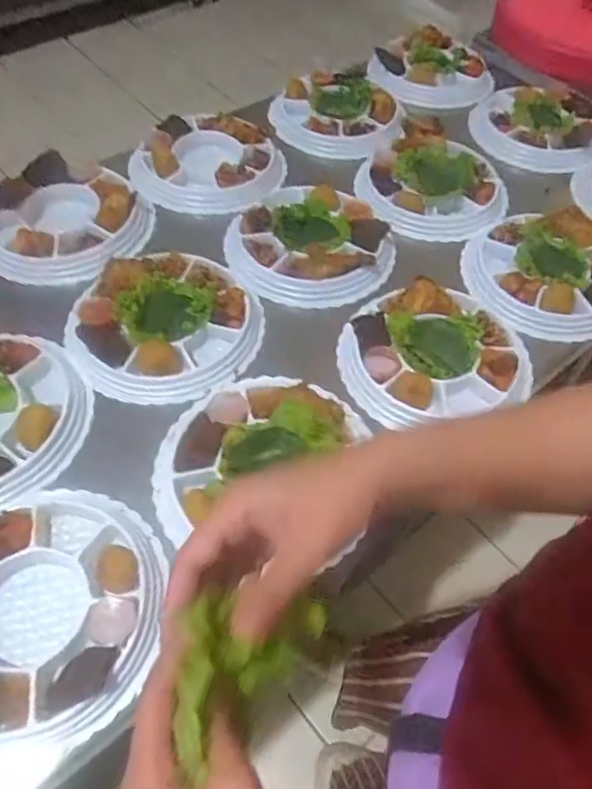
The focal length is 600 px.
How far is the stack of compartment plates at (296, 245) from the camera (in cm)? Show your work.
Endpoints: (222, 247), (395, 247)
Physical span ≈ 23.5 cm
Span in pixels = 395 − 222 = 173 px
Depth = focal length × physical span / span in pixels = 600 × 23.5 / 173 = 81.5 cm
